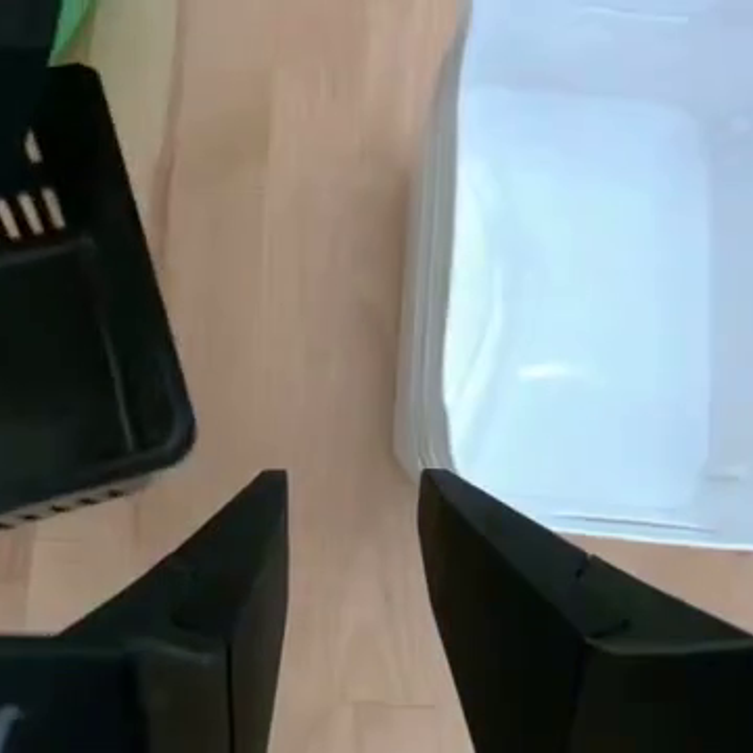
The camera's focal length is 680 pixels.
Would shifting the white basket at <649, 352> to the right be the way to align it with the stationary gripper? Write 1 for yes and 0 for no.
0
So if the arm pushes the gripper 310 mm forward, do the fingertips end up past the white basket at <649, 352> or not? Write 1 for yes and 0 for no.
1
